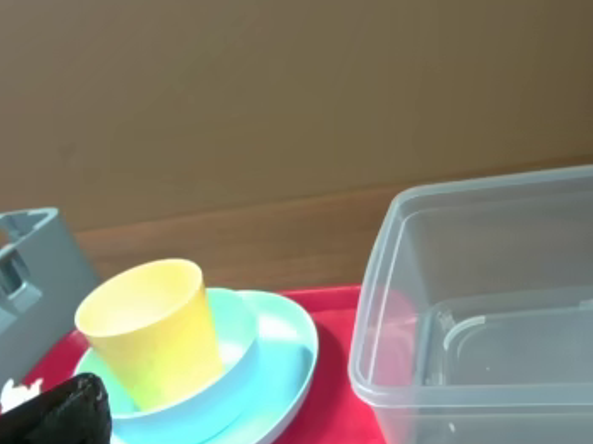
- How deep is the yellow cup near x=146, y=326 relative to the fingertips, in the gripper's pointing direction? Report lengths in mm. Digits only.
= 169
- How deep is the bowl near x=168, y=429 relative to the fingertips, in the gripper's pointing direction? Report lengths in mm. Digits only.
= 149
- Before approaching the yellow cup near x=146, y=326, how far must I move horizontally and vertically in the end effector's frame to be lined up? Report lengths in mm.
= left by 124 and down by 115
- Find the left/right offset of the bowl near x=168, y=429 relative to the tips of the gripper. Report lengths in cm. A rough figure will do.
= left by 11
